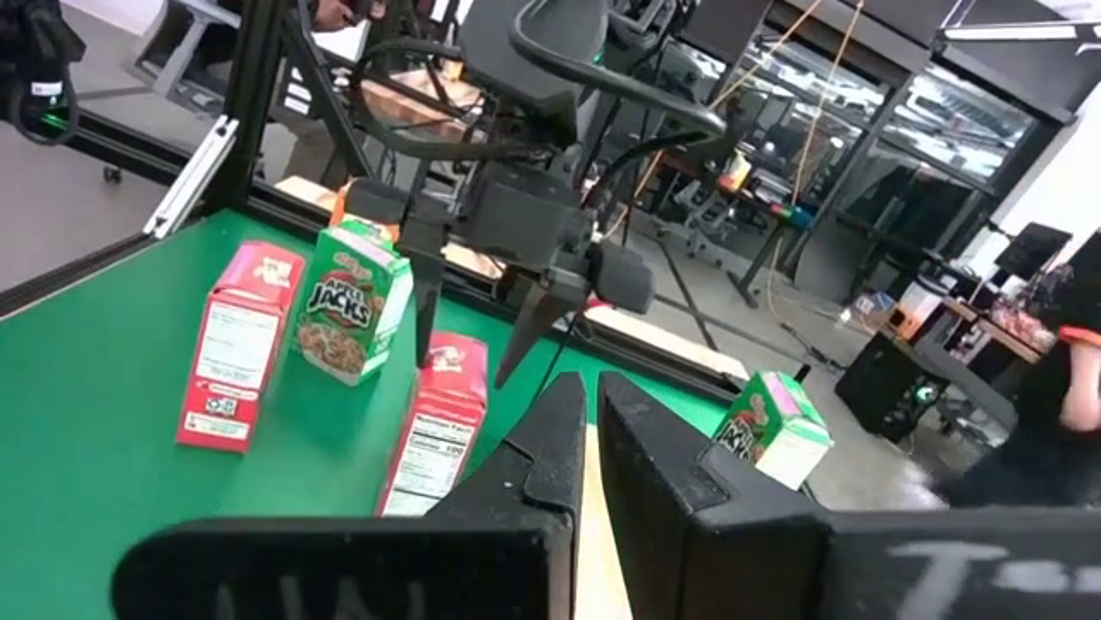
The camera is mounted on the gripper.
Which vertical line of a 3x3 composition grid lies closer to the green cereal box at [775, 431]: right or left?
Right.

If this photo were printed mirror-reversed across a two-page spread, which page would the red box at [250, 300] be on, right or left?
Right.

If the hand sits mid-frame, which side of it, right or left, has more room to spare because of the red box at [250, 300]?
Right.

